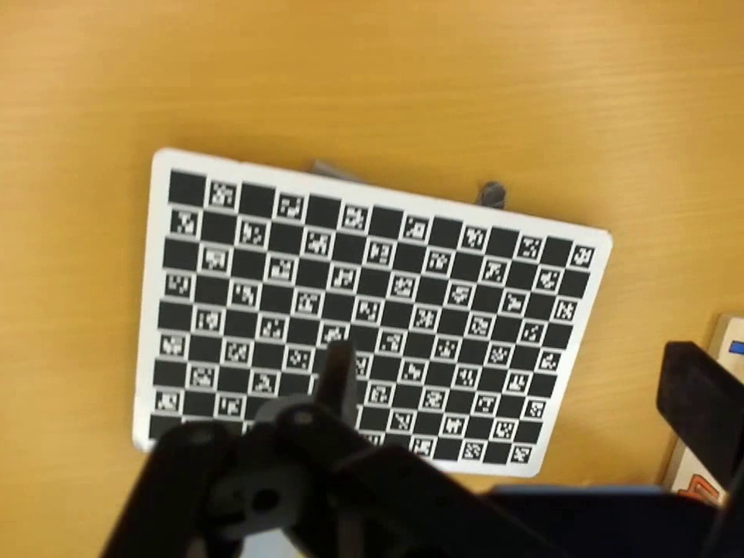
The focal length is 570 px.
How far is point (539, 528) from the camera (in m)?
0.085
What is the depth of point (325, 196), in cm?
34.9
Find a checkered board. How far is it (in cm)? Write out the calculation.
Pixel: (302, 260)
Opposite edges: (142, 298), (583, 331)
Span in the image = sqrt((583 - 142)^2 + (331 - 298)^2) = 442 px
Real span: about 29.9 cm
Distance = focal length * real span / span in the image = 570 * 29.9 / 442 = 38.6 cm
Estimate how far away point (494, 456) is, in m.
0.435
